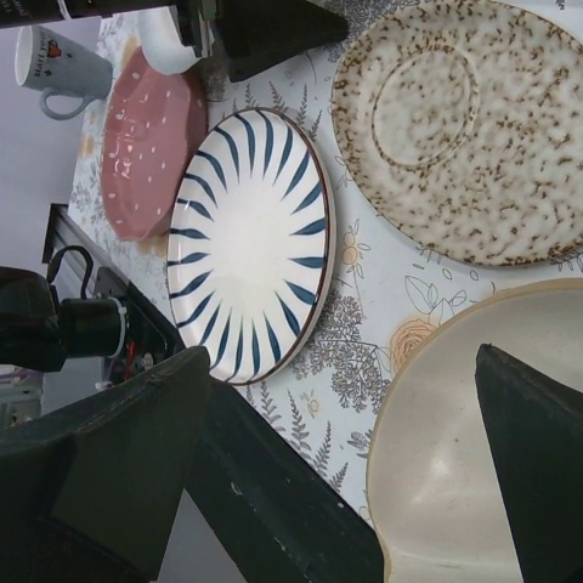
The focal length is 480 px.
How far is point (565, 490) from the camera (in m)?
0.088
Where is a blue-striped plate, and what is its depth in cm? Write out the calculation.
Pixel: (253, 224)
Edges: (238, 384), (264, 110)
Size in the image = sqrt((264 - 238)**2 + (384 - 110)**2) = 275 px
True size ~ 19.7 cm
Depth = focal length * true size / size in the image = 480 * 19.7 / 275 = 34.4 cm
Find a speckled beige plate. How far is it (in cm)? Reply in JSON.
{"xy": [482, 130], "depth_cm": 23.1}
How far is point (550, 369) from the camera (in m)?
0.197
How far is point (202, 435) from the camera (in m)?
0.411
